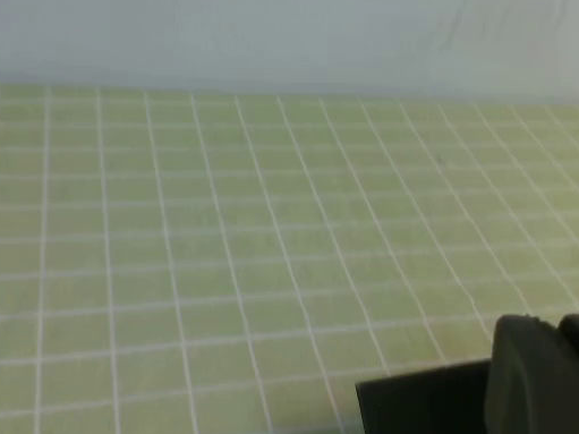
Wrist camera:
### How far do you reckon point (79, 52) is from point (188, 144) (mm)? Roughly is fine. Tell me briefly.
Roughly 155 mm in a straight line.

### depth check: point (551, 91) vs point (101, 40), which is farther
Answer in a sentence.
The farther one is point (551, 91).

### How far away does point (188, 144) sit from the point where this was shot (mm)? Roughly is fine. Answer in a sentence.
It's about 678 mm away.

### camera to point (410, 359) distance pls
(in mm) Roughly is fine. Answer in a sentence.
I'd say 509 mm.

